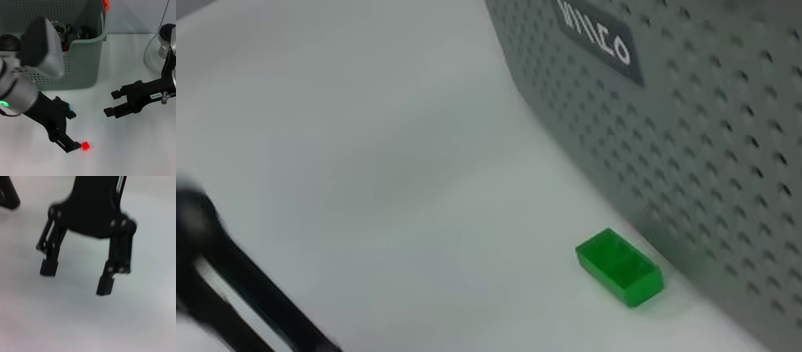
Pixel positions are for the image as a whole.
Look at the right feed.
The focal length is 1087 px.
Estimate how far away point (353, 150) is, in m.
0.52
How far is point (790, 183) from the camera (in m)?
0.27
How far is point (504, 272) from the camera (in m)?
0.42
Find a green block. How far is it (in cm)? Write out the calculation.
Position in the image: (621, 268)
Edge pixels: (602, 285), (637, 250)
Span in pixels = sqrt((637 - 602)^2 + (285 - 250)^2) = 49 px
Physical span ≈ 1.8 cm
Distance from the camera = focal length * physical span / span in pixels = 1087 * 1.8 / 49 = 39.9 cm
